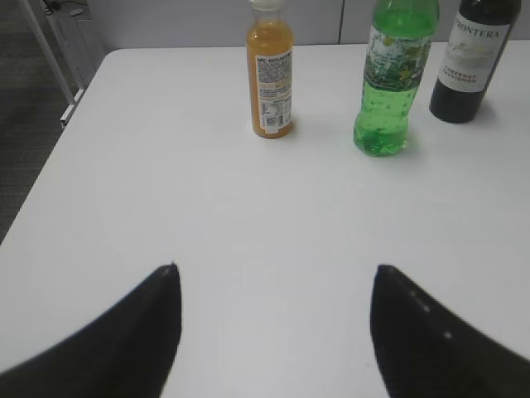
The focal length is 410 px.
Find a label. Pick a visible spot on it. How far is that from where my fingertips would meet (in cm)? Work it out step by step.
Where the fingertips would meet: at (275, 296), depth ≈ 12.0 cm
Label: at (475, 43), depth ≈ 43.9 cm
Ahead = object depth − fingertip depth = 43.9 − 12.0 = 31.9 cm
Right of the fingertips ≈ 22.0 cm
Down from the fingertips ≈ -18.5 cm
Distance = √(ahead² + right² + down²) = √(31.9² + 22.0² + (-18.5)²) = 42.9 cm
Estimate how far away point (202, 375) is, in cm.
32.6
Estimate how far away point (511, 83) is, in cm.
59.8
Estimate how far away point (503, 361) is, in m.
0.07
